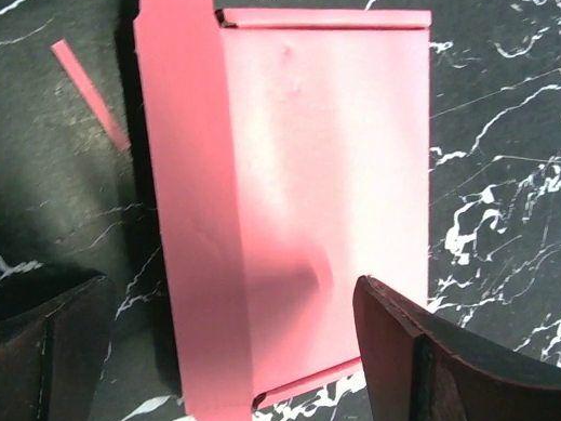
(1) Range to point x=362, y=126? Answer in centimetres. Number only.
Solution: 16.0
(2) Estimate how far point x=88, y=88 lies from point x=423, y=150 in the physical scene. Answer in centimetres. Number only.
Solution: 11.7
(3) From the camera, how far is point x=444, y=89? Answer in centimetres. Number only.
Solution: 21.5
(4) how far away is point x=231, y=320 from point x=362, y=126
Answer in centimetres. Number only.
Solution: 7.7
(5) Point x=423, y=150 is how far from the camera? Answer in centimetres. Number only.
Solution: 17.6
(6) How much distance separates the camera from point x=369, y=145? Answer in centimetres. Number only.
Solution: 16.2
